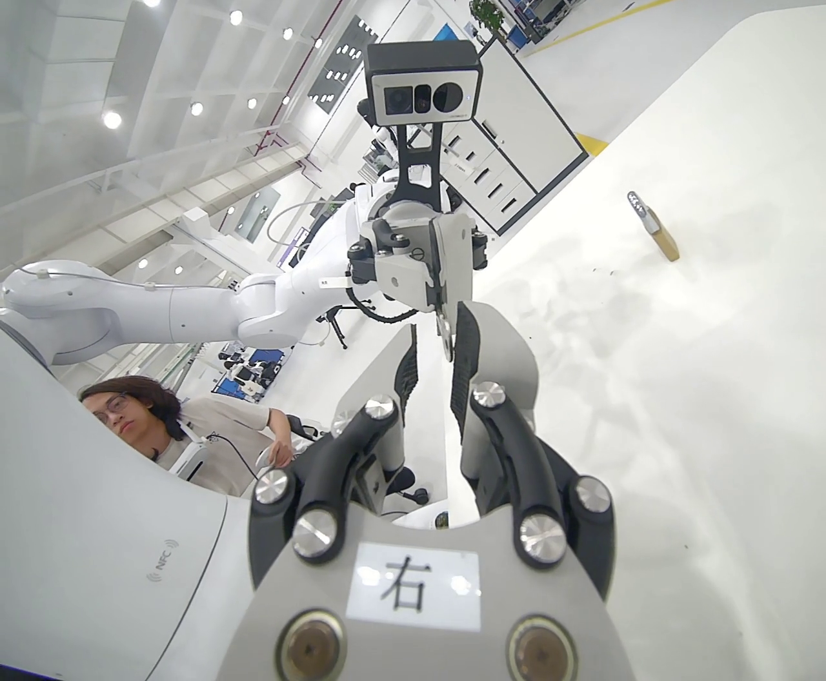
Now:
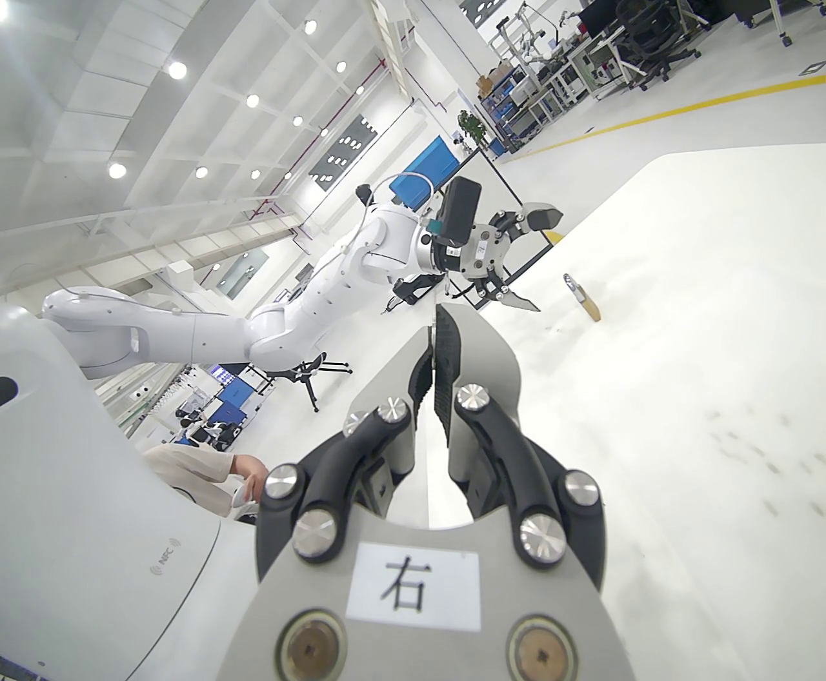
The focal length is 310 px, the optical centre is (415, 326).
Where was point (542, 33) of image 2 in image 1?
out of view
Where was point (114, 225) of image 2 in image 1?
[123, 178]
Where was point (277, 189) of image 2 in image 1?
[277, 118]
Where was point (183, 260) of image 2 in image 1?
[197, 207]
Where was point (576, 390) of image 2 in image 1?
[644, 367]
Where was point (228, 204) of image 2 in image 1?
[230, 142]
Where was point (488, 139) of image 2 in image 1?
[506, 28]
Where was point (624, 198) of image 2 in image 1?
[707, 78]
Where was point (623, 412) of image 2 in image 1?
[722, 411]
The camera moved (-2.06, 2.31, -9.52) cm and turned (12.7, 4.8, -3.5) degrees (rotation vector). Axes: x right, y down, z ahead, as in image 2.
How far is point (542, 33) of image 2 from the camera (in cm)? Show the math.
Match in image 1: out of view, so can't triangulate
Depth ≈ 468.4 cm
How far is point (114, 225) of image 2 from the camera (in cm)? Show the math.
Match in image 1: (123, 178)
Lens distortion: too large to triangulate
Depth ≈ 386.7 cm
